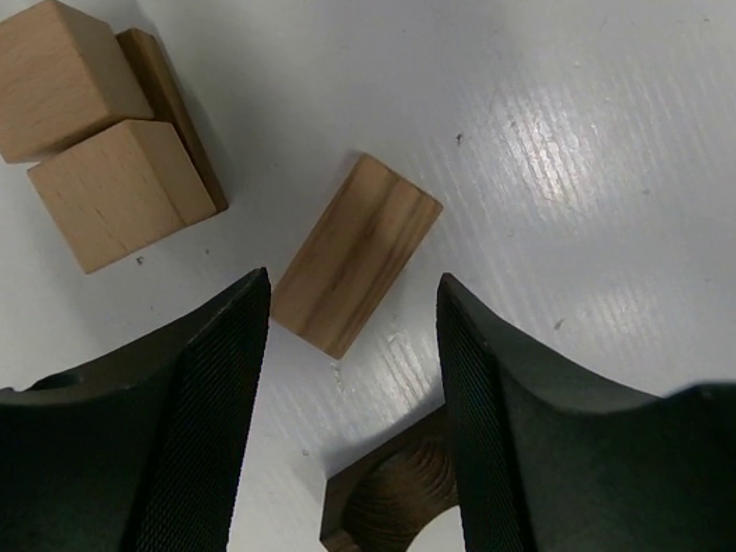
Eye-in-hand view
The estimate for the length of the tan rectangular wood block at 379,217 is 5.8cm.
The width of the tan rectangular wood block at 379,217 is 3.0cm.
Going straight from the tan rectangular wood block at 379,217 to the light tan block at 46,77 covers 9.4cm.
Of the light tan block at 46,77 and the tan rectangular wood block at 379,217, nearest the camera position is the light tan block.
